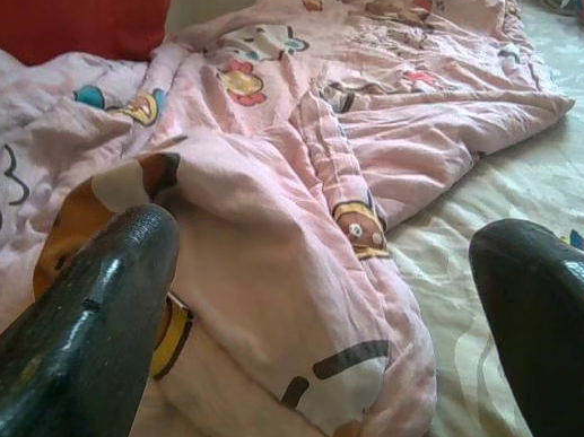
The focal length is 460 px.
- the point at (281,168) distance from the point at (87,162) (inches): 7.3
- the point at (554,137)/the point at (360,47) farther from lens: point at (360,47)
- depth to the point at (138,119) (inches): 19.1
